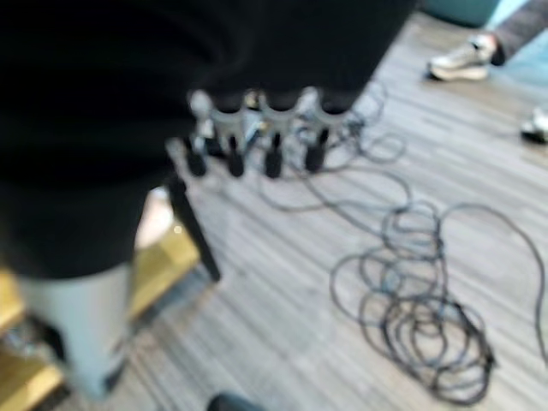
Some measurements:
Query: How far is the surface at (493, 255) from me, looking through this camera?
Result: Depth: 0.680 m.
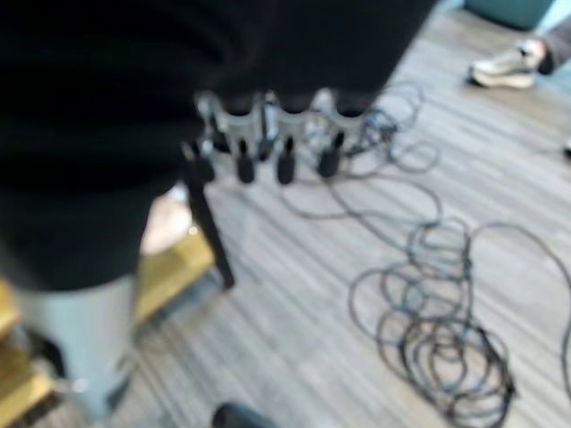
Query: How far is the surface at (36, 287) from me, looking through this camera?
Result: Depth: 0.071 m.
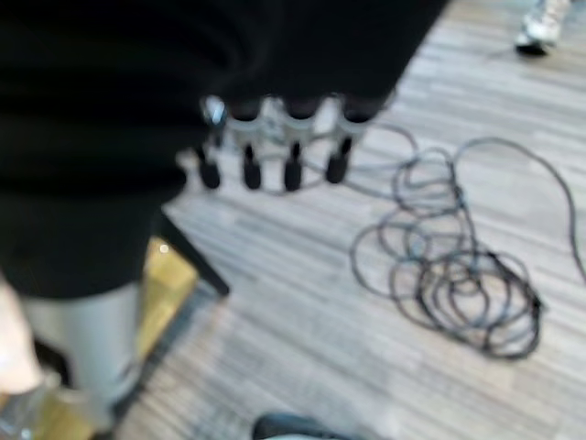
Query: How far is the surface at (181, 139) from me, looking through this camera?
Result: Depth: 0.065 m.
